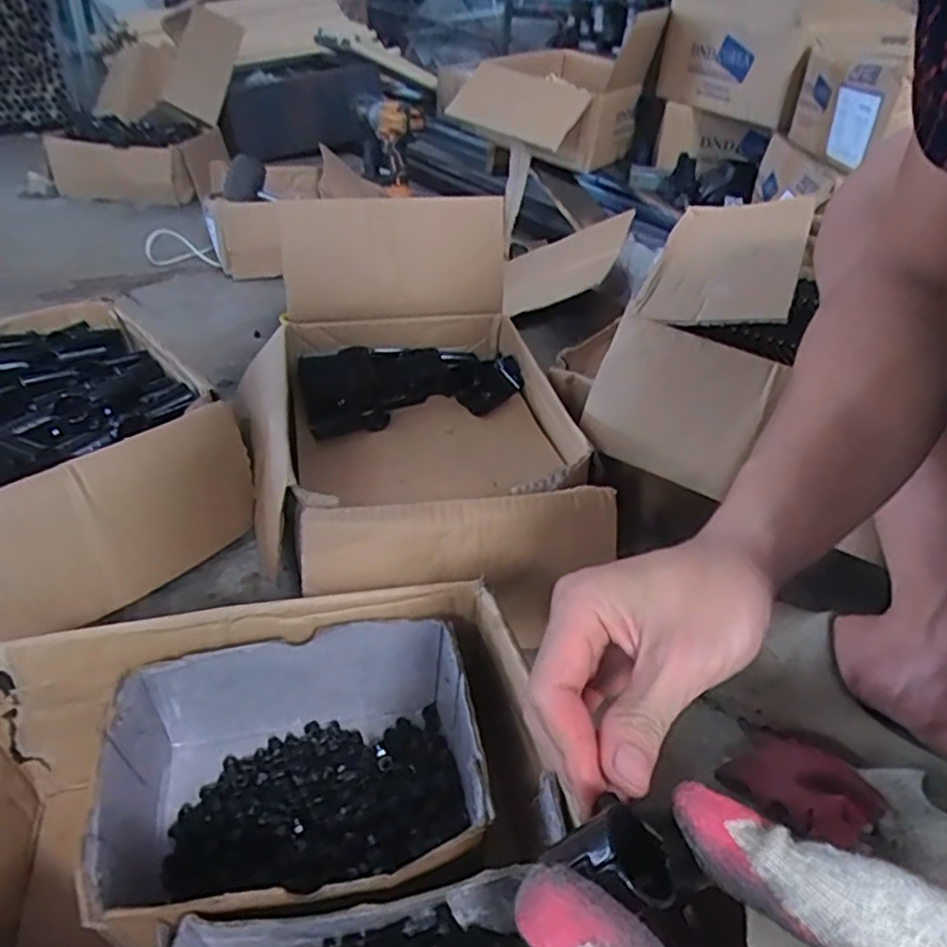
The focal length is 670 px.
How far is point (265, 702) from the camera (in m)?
0.358
